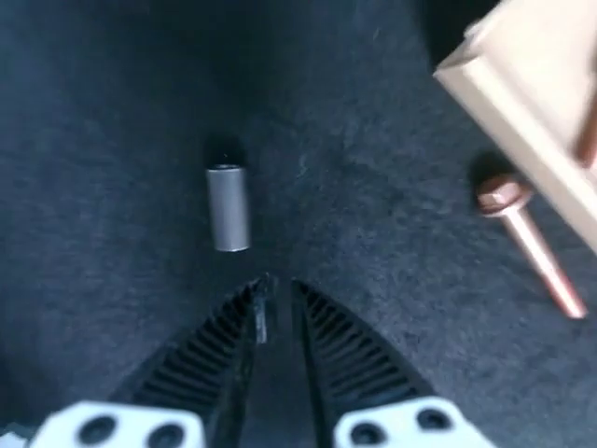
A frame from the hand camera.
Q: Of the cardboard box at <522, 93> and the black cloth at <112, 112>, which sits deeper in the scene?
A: black cloth
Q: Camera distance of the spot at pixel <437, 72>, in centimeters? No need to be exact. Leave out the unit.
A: 17
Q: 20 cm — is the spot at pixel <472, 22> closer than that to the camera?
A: yes
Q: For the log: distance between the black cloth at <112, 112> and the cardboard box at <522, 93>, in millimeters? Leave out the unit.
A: 166
